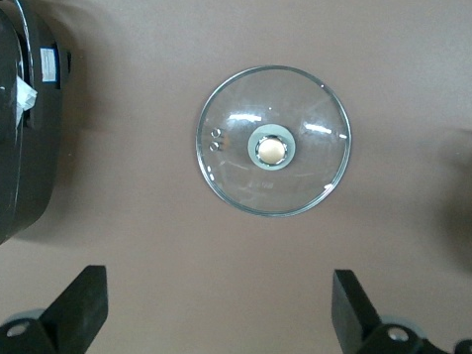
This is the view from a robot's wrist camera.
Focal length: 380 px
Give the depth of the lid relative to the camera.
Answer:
About 61.0 cm.
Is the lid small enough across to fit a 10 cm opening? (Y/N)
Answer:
N.
